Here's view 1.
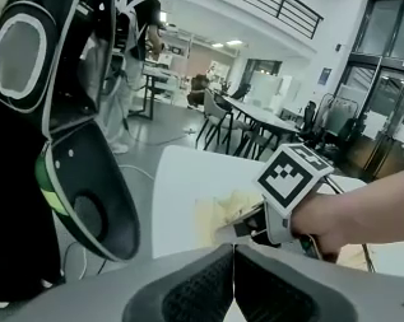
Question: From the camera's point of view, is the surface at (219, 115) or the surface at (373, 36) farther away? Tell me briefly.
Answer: The more distant is the surface at (373, 36).

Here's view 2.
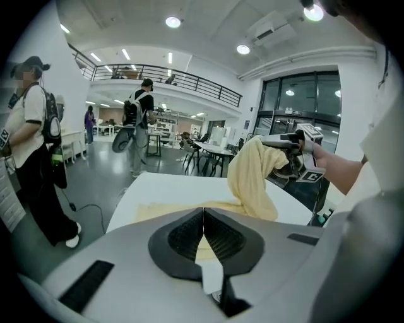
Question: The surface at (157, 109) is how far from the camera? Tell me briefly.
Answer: Its depth is about 3.77 meters.

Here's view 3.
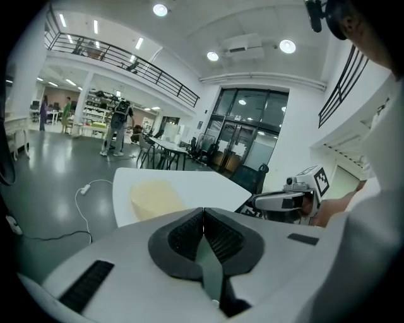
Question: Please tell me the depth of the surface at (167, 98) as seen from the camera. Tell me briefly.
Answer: 4.11 meters or so.

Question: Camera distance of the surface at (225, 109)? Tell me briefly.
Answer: 4.86 meters or so.

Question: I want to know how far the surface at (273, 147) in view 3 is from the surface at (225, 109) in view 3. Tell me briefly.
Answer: approx 3.15 meters

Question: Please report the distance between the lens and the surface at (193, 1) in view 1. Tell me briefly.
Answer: 3.56 meters or so.

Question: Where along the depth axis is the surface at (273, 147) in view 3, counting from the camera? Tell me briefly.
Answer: Somewhere near 3.37 meters.

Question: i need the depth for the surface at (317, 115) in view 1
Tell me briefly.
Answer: 4.19 meters from the camera.

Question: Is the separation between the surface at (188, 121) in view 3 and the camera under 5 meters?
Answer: No.

